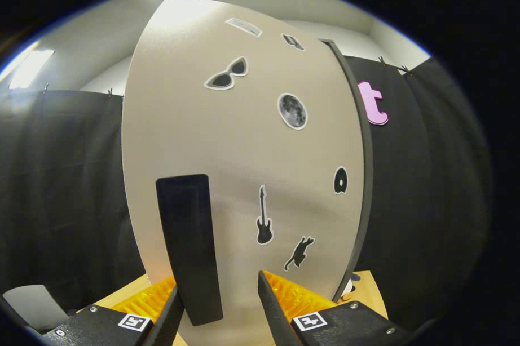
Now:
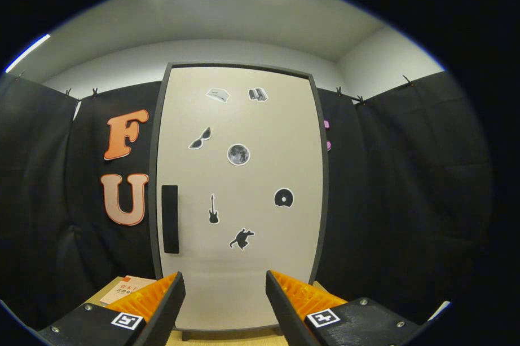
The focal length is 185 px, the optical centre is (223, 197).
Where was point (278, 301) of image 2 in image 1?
on the gripper
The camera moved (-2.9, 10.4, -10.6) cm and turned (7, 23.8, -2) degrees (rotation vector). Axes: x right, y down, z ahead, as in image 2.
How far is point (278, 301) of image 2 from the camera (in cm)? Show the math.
Same point in image 1: it moves with the camera, so can't triangulate
Estimated depth ≈ 10.2 cm
